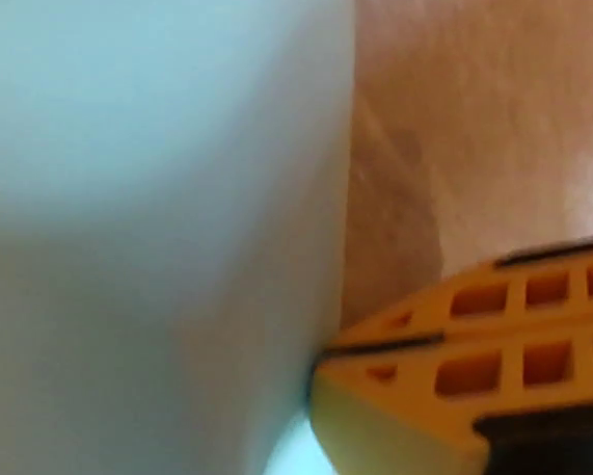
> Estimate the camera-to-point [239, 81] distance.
3.4 inches.
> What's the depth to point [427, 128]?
5.1 inches.
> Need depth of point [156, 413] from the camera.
3.2 inches.
